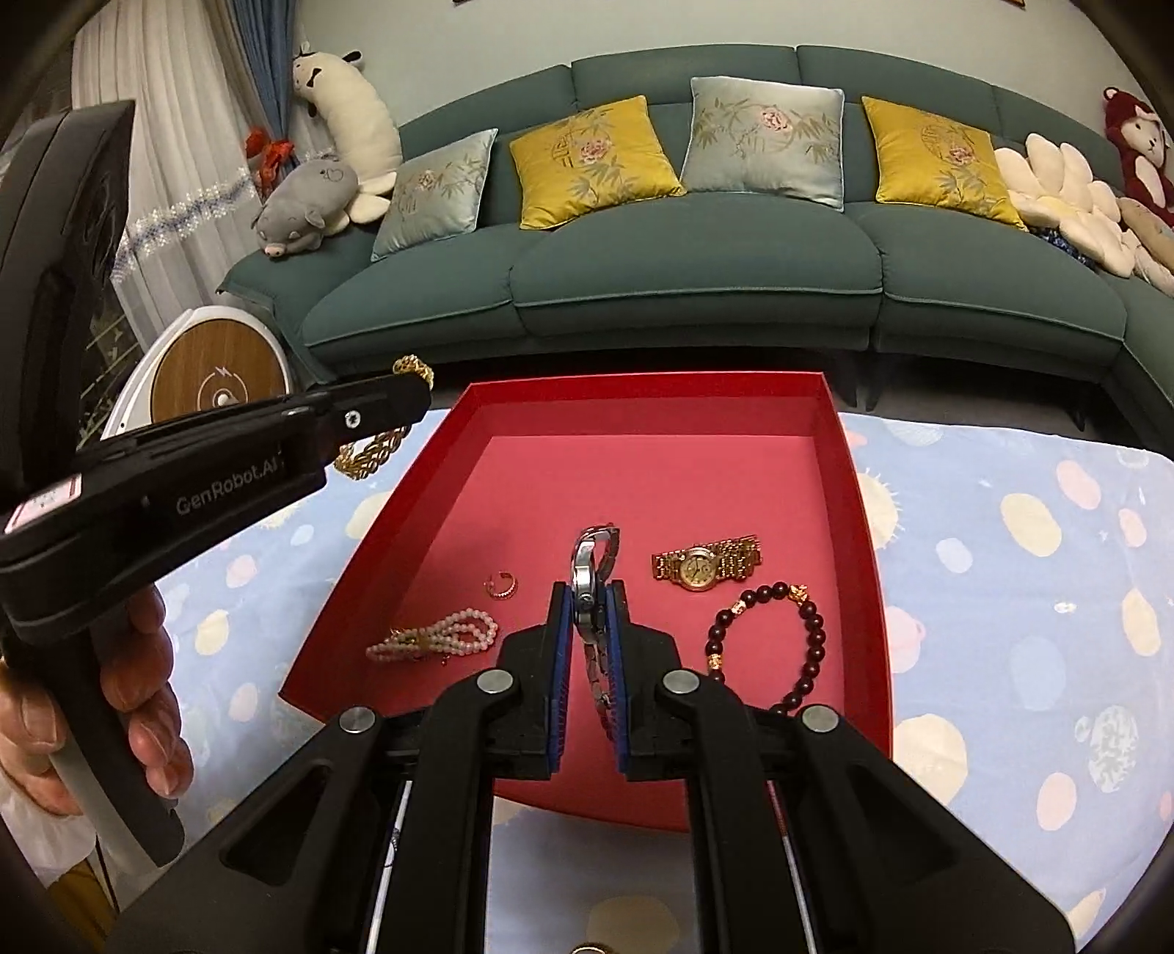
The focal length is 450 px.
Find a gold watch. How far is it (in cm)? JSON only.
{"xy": [698, 568], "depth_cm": 21.0}
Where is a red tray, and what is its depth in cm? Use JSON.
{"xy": [679, 459], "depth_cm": 28.2}
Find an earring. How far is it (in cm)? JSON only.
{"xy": [507, 577], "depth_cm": 24.0}
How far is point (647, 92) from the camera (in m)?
0.968
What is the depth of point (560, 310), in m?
0.817
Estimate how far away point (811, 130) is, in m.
0.745
